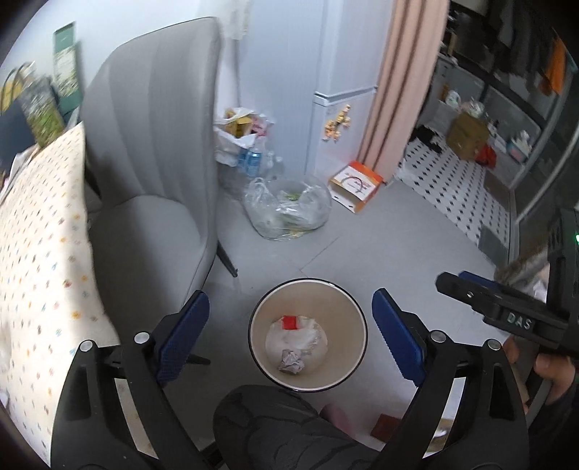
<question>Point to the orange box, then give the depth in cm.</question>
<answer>(356,184), 111.8 centimetres</answer>
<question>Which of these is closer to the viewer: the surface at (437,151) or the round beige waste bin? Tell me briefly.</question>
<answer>The round beige waste bin, I think.</answer>
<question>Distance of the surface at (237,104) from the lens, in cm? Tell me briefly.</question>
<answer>Depth: 101.6 centimetres.</answer>
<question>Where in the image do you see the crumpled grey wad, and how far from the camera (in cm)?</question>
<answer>(291,361), 54.3 centimetres</answer>
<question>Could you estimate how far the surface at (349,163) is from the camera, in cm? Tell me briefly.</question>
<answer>Maybe 120.9 centimetres.</answer>
